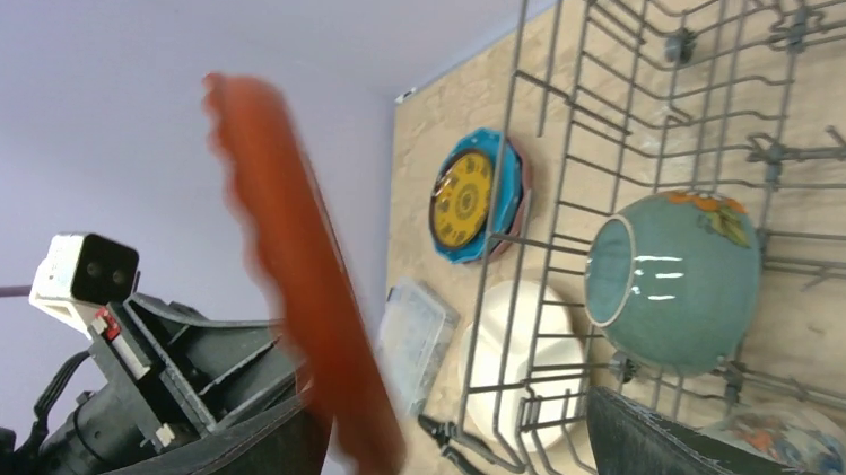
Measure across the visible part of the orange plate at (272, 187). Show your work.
True span ≈ 1.8 cm
Edge pixels: (278, 292), (344, 269)
Apparent span = √((344 - 278)² + (292 - 269)²) = 70 px
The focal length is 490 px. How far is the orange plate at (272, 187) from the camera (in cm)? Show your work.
Distance = focal length × true span / apparent span = 490 × 1.8 / 70 = 12.6 cm
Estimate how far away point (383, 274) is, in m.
0.937
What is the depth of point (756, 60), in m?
0.456
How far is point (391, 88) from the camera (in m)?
0.949
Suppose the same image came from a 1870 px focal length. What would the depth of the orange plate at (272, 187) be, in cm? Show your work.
Distance = focal length × true span / apparent span = 1870 × 1.8 / 70 = 48.1 cm
